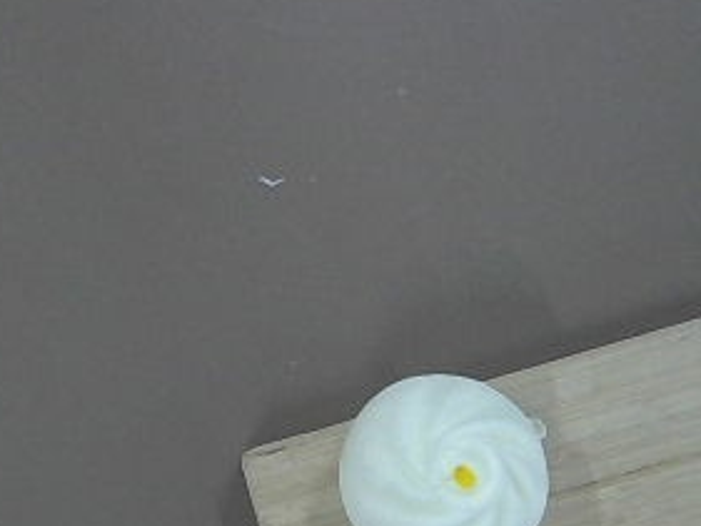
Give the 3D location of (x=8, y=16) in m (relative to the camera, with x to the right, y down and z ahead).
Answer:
(-0.112, -0.081, 0.373)

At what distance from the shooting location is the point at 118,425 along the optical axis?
1.184 ft

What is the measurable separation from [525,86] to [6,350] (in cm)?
19.0

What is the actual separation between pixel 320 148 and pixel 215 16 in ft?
0.18

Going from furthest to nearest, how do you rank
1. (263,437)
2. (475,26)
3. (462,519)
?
(475,26), (263,437), (462,519)

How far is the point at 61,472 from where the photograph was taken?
1.169 feet

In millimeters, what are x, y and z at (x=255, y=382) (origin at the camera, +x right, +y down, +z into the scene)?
(-30, 38, 369)

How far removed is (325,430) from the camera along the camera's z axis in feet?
1.18

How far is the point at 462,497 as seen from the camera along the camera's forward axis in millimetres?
319

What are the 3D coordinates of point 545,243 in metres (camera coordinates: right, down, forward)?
(0.063, -0.006, 0.389)

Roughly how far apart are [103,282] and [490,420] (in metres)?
0.13

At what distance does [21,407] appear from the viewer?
0.36 meters

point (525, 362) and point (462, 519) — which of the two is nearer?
point (462, 519)

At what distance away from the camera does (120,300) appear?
0.37 metres

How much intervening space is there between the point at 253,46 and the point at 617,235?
5.28 inches

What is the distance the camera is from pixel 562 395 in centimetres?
36.8

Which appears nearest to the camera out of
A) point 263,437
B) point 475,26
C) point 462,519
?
point 462,519

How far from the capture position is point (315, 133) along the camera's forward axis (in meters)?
0.38

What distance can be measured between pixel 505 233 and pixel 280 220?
7.3 centimetres

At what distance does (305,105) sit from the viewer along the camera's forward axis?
384mm

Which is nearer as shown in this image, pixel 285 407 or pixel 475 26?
pixel 285 407

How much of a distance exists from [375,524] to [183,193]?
0.12 metres

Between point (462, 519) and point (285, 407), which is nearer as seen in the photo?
point (462, 519)
